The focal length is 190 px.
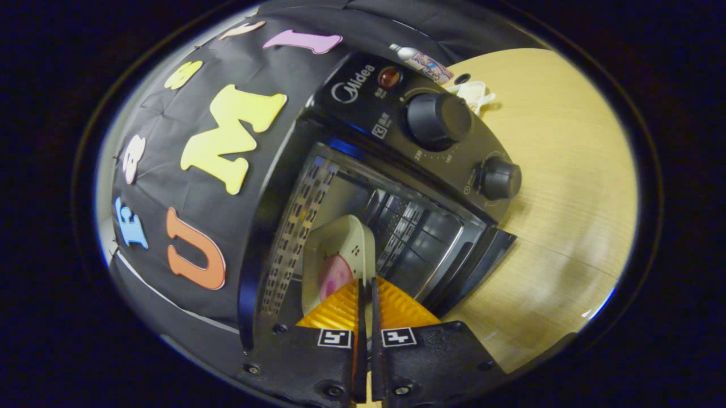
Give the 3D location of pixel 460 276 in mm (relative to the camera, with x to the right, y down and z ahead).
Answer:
(89, 74, 144)

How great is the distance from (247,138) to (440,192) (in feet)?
1.638

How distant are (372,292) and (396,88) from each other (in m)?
0.140

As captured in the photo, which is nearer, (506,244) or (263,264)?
(263,264)

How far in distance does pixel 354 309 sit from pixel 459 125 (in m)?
0.125

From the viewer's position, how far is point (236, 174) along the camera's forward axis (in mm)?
399

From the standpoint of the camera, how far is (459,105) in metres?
0.069

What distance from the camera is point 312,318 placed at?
3.08 inches

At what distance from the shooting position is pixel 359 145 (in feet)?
0.273

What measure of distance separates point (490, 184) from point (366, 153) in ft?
0.296

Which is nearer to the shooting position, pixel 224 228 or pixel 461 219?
pixel 461 219

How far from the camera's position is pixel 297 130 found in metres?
0.074

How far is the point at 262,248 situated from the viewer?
92mm

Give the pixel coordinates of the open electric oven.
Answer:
[397, 187]

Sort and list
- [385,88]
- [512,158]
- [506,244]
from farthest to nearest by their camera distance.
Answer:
[512,158] → [506,244] → [385,88]

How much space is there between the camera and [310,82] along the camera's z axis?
0.385 metres

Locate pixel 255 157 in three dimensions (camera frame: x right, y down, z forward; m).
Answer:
(-0.290, -0.150, 0.404)

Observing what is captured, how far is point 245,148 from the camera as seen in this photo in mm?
390

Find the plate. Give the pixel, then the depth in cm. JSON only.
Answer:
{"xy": [338, 255], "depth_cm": 18.3}
